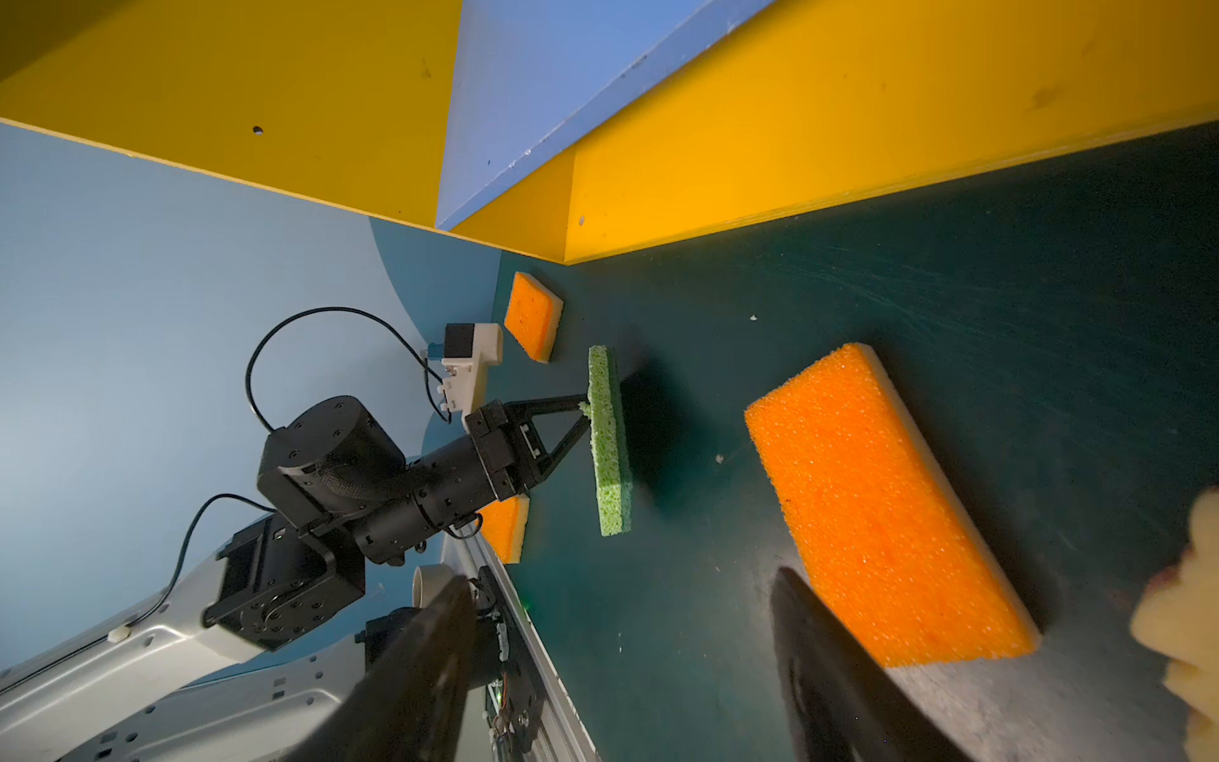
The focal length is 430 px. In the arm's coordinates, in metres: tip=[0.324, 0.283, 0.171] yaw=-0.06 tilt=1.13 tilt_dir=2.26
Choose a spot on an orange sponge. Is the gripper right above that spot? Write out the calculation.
Orange sponge: pixel (895, 554)
Spot straight below the gripper: (891, 533)
Gap right in the picture ≈ 0.000 m
Gap up in the picture ≈ -0.007 m
Picture right, in the arm's axes = (cos(yaw), sin(yaw)) = (cos(-0.06), sin(-0.06)) = (0.998, -0.060)
Picture up, in the arm's axes = (-sin(yaw), cos(yaw)) = (0.060, 0.998)
Move = gap right × picture right + gap up × picture up = 0.000 × (0.998, -0.060) + (-0.007) × (0.060, 0.998) = (0.000, -0.007) m
Target = tip + move = (0.324, 0.283) + (0.000, -0.007) = (0.324, 0.276) m
Length of the move = √(0.000² + (-0.007)²) = 0.007 m
Lined up (within 0.02 m)? 0.007 < 0.02, so yes
